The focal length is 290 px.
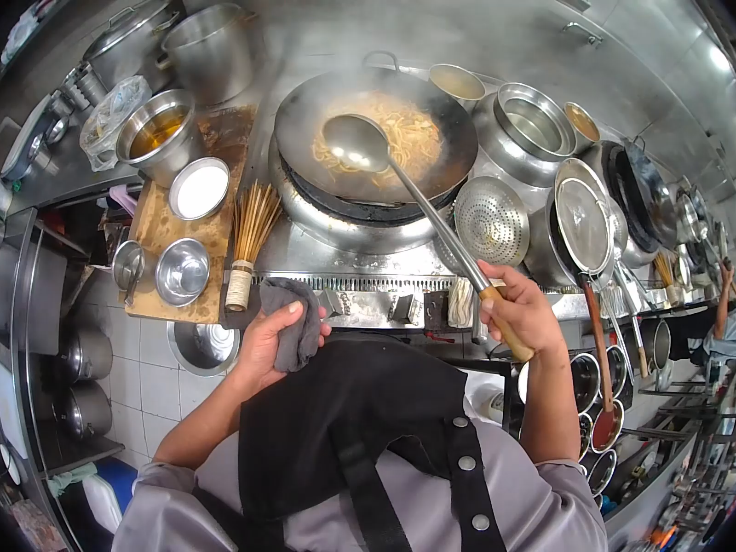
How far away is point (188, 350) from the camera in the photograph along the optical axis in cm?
89.2

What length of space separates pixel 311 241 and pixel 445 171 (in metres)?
0.349

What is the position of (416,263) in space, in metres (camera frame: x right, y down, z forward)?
(0.118, -0.031, 0.691)

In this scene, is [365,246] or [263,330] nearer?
[263,330]

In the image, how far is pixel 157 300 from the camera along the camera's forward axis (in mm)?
540

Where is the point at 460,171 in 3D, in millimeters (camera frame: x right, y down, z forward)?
(190, -212, 533)

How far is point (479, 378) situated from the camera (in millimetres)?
1094

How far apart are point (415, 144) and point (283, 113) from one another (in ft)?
0.992

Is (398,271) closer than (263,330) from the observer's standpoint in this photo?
No

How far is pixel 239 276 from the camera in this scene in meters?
0.534

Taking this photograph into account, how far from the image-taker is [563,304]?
64.5 cm

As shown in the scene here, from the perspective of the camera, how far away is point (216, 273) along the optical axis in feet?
1.881

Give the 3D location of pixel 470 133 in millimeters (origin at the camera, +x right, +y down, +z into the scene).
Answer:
(228, -316, 547)

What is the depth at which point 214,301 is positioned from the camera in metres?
0.557

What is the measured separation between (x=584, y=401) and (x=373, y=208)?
28.56 inches

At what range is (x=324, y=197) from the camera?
581 mm

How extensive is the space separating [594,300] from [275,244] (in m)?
0.780

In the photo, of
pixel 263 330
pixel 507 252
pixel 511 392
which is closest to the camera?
pixel 263 330

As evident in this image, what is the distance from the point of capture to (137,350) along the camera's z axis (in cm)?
114.6

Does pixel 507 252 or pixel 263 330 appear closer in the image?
pixel 263 330

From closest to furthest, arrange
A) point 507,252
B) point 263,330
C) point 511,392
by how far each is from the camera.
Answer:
point 263,330 < point 511,392 < point 507,252

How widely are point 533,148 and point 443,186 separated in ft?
1.443

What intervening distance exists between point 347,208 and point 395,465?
0.495 metres
